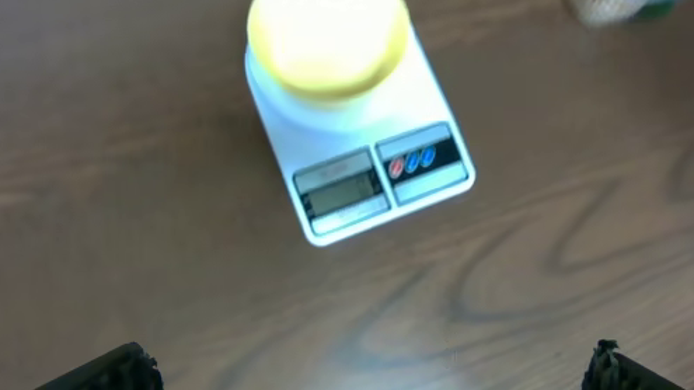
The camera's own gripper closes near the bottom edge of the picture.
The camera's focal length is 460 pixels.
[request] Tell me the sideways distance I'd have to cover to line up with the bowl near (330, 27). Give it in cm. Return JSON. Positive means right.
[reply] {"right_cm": -3.7}
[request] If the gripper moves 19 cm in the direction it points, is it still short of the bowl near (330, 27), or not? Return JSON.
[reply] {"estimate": true}
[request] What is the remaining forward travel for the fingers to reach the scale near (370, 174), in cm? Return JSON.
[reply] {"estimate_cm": 28.3}
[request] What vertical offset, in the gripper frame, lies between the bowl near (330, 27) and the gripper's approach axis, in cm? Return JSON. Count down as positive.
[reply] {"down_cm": -4.7}
